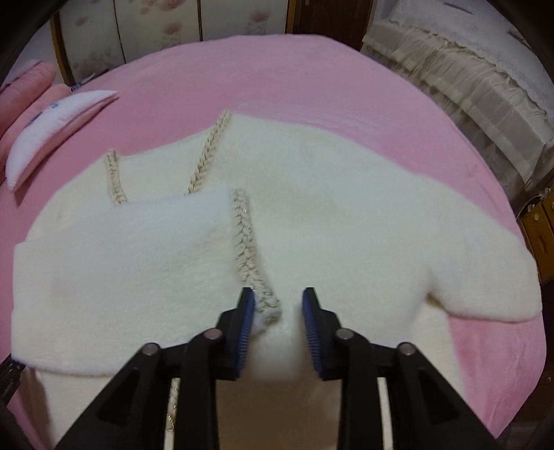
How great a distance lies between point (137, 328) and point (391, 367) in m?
0.16

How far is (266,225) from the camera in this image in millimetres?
175

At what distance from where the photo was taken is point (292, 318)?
0.14 m

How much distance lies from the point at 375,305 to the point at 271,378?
0.09m

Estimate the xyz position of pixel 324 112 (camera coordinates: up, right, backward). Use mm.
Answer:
(196, 73, -286)

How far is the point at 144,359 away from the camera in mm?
62

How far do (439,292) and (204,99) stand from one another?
0.44 m

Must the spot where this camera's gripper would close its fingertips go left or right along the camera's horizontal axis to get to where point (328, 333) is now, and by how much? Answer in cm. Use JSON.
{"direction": "right", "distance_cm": 2.1}

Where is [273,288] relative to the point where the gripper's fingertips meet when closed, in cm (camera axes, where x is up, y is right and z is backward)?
(0.1, -0.5, -1.6)

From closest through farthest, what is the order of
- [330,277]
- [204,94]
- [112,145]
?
[330,277], [112,145], [204,94]

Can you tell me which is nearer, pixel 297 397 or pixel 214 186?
pixel 297 397

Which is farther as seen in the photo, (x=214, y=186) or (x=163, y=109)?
(x=163, y=109)

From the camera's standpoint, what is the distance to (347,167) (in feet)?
0.71

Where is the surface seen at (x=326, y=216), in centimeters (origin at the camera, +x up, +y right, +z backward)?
(1.9, 4.2, -18.4)

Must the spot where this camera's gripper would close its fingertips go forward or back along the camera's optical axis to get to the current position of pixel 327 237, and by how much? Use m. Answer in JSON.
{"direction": "forward", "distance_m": 0.044}

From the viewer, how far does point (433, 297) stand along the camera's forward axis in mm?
158

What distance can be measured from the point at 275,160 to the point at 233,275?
0.416ft

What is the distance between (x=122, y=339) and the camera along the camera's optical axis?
117 mm

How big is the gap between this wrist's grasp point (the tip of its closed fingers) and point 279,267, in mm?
30

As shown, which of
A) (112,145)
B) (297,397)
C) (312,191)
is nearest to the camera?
(297,397)

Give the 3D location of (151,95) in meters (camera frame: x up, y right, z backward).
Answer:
(0.330, -0.292, -0.343)

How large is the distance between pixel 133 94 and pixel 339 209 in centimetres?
57.6

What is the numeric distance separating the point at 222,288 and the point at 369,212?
14.7 centimetres

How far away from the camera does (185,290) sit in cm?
13.9

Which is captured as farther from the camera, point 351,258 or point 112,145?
point 112,145

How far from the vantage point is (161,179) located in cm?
19.5

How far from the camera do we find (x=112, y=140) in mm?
261
